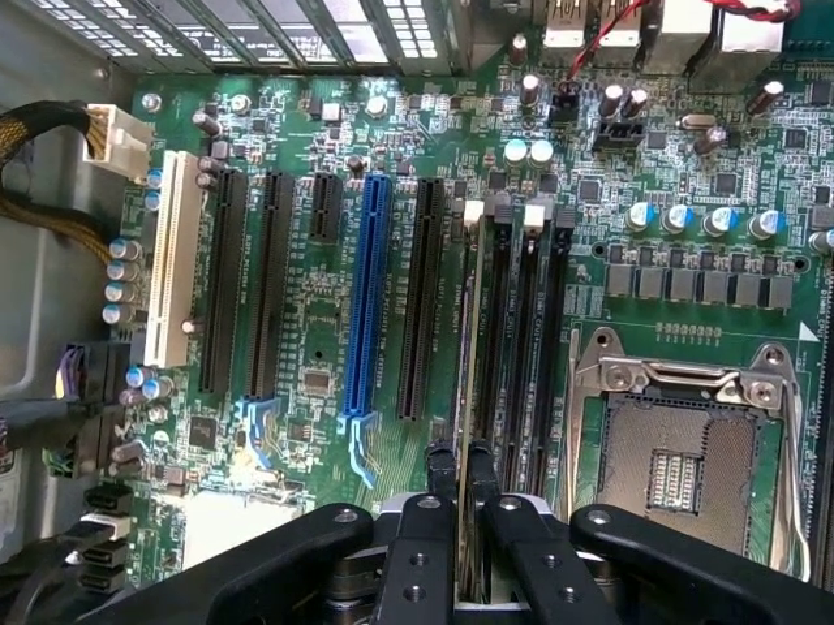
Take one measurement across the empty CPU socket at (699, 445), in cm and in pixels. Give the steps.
True size ~ 7.1 cm
Endpoints: (568, 433), (782, 453)
Size in pixels = sqrt((782 - 568)**2 + (453 - 433)**2) = 215 px
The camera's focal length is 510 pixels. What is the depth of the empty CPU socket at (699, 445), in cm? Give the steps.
Depth = focal length * true size / size in pixels = 510 * 7.1 / 215 = 16.8 cm
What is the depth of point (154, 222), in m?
0.212
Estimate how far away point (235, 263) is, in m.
0.208
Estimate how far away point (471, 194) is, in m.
0.195
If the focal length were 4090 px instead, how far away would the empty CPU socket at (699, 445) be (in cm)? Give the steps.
Depth = focal length * true size / size in pixels = 4090 * 7.1 / 215 = 135.1 cm
